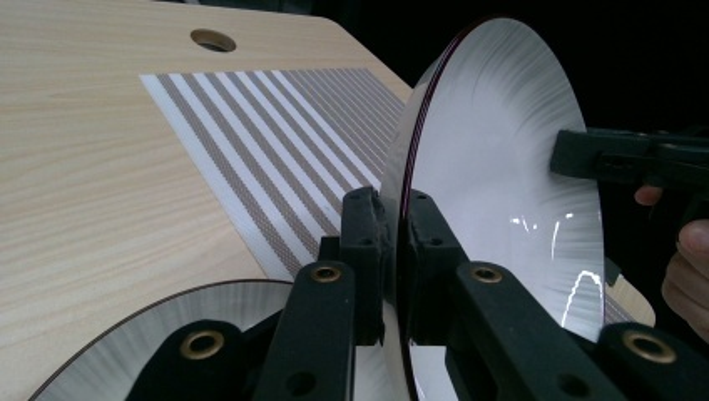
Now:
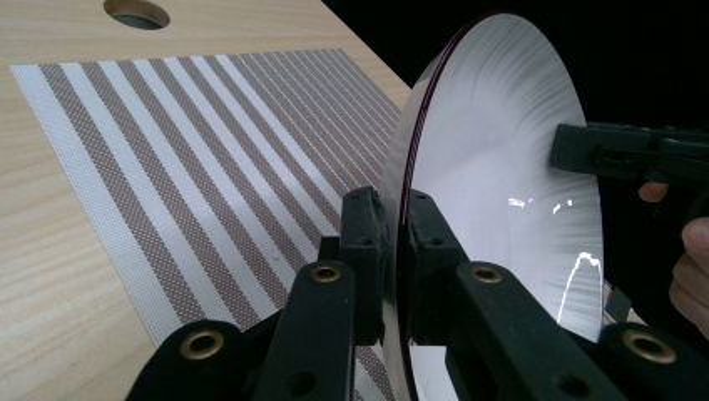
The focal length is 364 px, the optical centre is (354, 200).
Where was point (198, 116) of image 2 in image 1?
[264, 112]
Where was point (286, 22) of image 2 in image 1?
[322, 48]
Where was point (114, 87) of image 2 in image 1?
[205, 91]
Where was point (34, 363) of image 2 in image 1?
[181, 255]
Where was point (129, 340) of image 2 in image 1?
[236, 250]
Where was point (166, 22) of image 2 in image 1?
[233, 47]
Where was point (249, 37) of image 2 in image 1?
[295, 59]
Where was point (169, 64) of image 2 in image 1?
[240, 76]
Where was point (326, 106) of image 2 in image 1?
[358, 110]
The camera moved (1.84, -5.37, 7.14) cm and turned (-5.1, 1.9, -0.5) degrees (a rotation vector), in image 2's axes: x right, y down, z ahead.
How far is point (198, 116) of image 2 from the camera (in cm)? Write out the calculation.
Match in image 1: (264, 112)
Lens distortion: small
With the camera's turn undone = (264, 112) rotated by (5.1, -1.9, 0.5) degrees = (249, 75)
Parallax in x = 249 − 198 = 51 px
Pixels from centre = 249 − 354 = -105 px
Depth = (focal length × move right − pixels from centre × move ahead) / parallax = (364 × 1.84 − (-105) × 7.14) / 51 = (669.76 − (-749.7)) / 51 = 1419.46 / 51 = 27.8 cm
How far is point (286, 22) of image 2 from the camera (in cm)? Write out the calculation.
Match in image 1: (322, 48)
Lens distortion: small
With the camera's turn undone = (322, 48) rotated by (5.1, -1.9, 0.5) degrees = (310, 7)
Parallax in x = 310 − 286 = 24 px
Pixels from centre = 310 − 354 = -44 px
Depth = (focal length × move right − pixels from centre × move ahead) / parallax = (364 × 1.84 − (-44) × 7.14) / 24 = (669.76 − (-314.16)) / 24 = 983.92 / 24 = 41.0 cm
